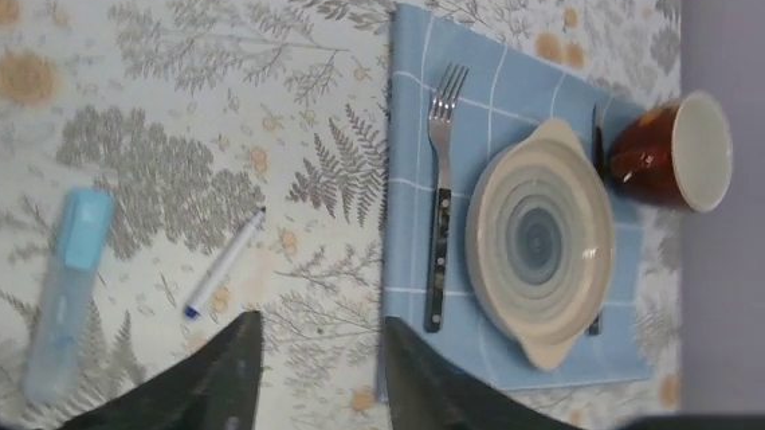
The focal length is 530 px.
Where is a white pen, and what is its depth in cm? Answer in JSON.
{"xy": [215, 276], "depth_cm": 33.3}
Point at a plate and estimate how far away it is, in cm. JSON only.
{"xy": [540, 218], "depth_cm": 48.0}
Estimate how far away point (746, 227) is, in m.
0.60
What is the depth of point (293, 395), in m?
0.37
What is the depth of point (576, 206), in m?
0.51
